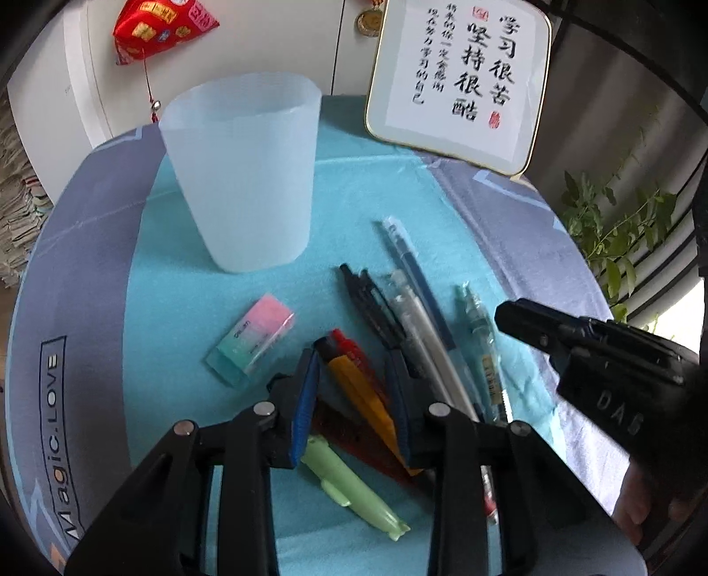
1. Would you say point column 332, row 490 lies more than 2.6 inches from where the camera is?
yes
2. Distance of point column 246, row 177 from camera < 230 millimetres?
yes
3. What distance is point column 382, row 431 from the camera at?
The depth is 10.7 centimetres.
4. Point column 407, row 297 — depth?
The depth is 15.1 centimetres.
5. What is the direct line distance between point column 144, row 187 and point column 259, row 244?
I get 15.9 centimetres.
